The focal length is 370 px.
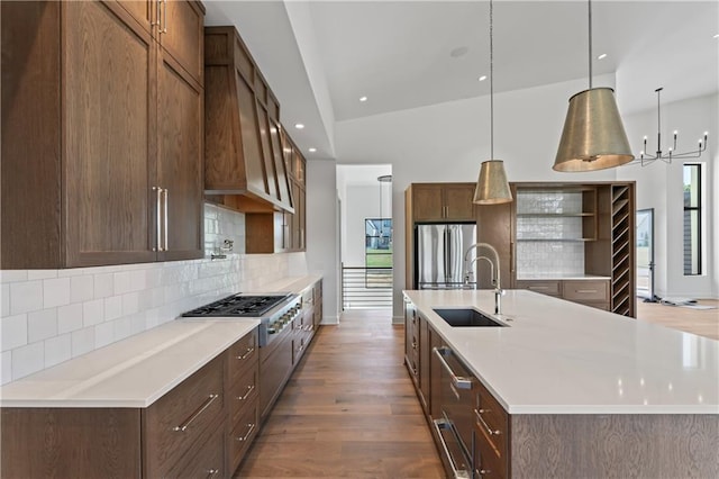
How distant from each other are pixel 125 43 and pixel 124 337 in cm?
136

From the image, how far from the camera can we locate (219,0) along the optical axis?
2.12 metres

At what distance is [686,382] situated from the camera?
1236 millimetres

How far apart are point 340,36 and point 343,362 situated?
3432 mm

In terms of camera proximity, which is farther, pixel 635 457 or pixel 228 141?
pixel 228 141

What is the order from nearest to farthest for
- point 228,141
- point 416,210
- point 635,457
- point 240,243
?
point 635,457 < point 228,141 < point 240,243 < point 416,210

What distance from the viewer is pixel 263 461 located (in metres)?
2.29

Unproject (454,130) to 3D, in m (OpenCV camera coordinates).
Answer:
(1.61, -1.84, 6.21)

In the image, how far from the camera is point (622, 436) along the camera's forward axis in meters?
1.11

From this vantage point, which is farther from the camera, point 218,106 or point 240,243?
point 240,243

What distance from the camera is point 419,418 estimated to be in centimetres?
283

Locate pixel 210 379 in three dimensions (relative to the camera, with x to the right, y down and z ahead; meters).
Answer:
(-0.68, 0.64, 1.66)

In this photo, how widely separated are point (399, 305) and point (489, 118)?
3.49 metres

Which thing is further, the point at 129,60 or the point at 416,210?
the point at 416,210

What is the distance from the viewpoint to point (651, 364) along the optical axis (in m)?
1.41

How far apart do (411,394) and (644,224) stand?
922 cm

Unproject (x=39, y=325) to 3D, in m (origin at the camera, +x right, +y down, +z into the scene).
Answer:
(-1.21, 0.32, 1.38)

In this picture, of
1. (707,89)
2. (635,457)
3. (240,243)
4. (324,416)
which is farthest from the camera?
(707,89)

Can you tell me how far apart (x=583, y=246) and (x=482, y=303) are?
402 cm

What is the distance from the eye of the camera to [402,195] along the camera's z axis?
6223 mm

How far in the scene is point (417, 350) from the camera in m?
3.08

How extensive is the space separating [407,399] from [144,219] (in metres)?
2.54

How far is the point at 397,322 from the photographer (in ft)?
19.9
